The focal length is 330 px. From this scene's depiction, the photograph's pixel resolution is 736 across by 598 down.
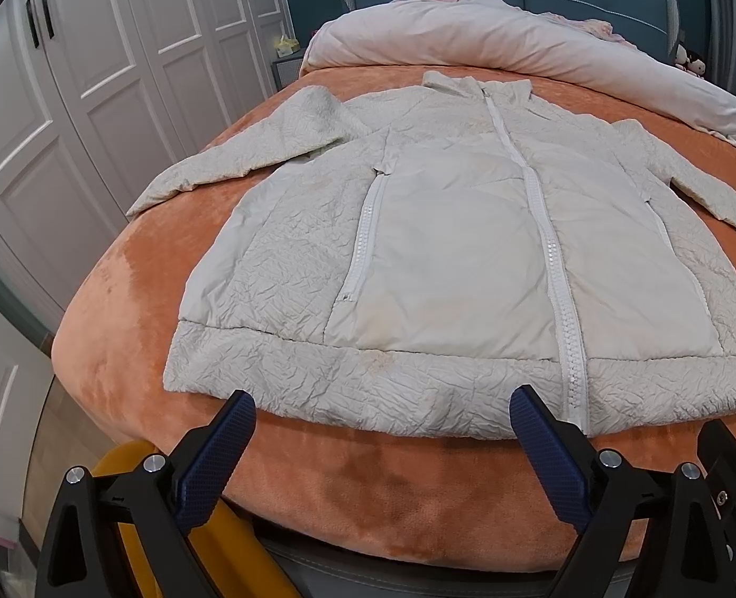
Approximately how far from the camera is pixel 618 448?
0.152 m

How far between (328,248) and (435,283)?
0.093m

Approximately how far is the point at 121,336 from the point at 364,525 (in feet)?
0.977

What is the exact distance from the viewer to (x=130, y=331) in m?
0.276

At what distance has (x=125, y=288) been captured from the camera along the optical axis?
0.322 meters

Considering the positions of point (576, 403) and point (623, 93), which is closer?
point (576, 403)

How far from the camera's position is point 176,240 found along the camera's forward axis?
0.363 meters

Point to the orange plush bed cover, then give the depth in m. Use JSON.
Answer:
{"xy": [120, 318], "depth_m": 0.291}

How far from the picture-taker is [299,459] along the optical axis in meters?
0.185

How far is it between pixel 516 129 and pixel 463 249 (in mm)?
314

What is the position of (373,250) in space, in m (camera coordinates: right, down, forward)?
(0.004, -0.036, 0.239)

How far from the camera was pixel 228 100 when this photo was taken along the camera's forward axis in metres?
1.289

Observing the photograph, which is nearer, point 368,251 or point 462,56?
point 368,251

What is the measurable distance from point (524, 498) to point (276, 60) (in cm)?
214.8

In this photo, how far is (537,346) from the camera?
0.543 ft

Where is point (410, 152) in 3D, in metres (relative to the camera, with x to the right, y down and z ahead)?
(0.046, -0.165, 0.340)

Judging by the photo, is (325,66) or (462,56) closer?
(462,56)

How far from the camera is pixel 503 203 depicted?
0.248 meters
